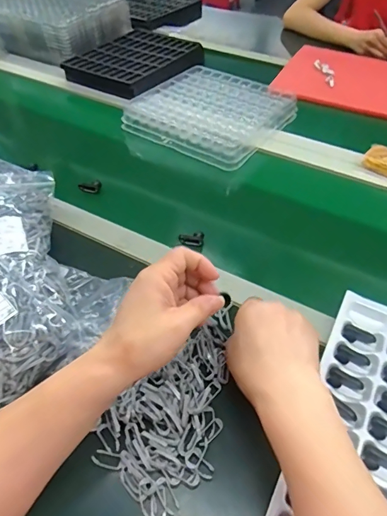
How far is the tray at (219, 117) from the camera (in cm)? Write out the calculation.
Endpoints: (122, 127), (296, 101)
Physical span ~ 35.0 cm
Span in the image = sqrt((296 - 122)**2 + (127 - 101)**2) = 176 px
Focal length ~ 400 px
Distance from the camera = focal length * physical span / span in the image = 400 * 35.0 / 176 = 79.5 cm
